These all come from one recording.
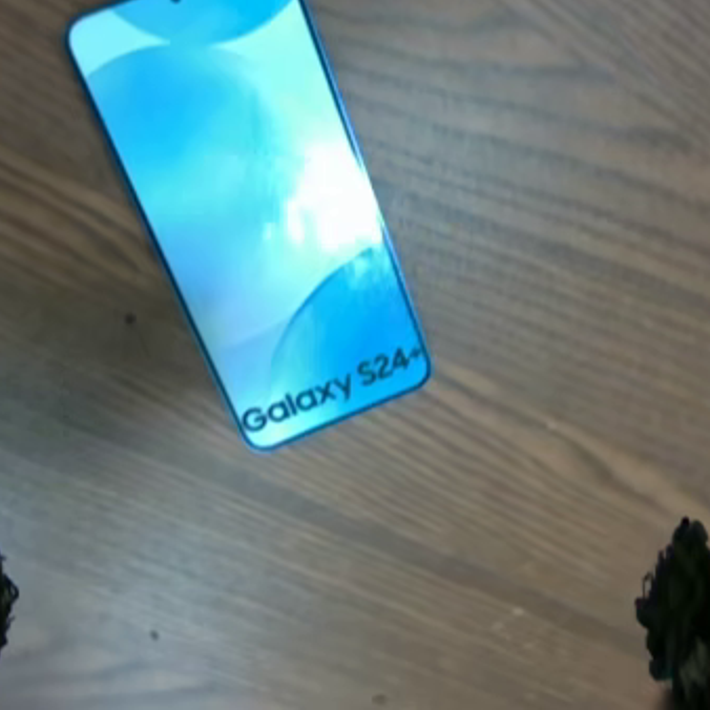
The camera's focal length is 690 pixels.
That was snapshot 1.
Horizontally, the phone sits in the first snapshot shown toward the left.
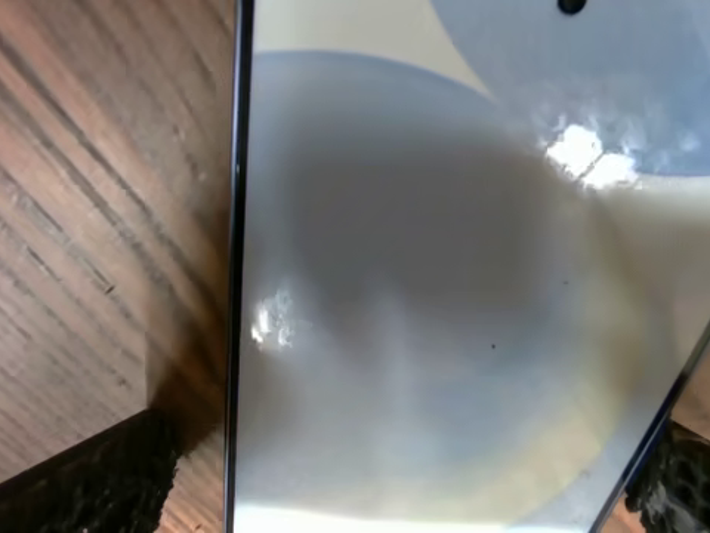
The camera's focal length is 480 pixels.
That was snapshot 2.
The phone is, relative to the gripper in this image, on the right.
